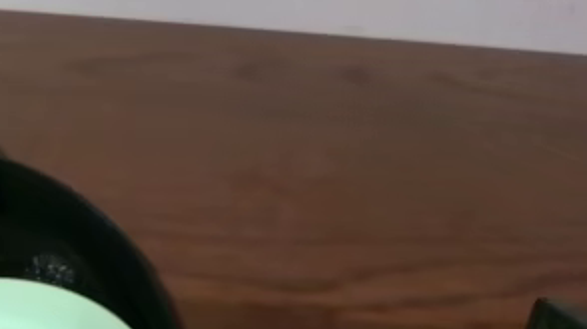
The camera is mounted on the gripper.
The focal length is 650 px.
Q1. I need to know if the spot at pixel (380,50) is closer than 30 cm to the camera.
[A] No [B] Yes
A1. A

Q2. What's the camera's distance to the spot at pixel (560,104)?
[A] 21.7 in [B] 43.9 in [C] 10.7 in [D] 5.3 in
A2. A

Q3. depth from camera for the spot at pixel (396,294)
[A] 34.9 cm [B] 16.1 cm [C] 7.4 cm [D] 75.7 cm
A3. A

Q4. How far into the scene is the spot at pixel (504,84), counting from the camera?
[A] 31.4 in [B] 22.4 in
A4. B

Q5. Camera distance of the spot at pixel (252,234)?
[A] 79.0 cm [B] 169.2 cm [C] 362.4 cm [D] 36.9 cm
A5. D

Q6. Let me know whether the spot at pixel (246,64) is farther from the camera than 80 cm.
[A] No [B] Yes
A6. A

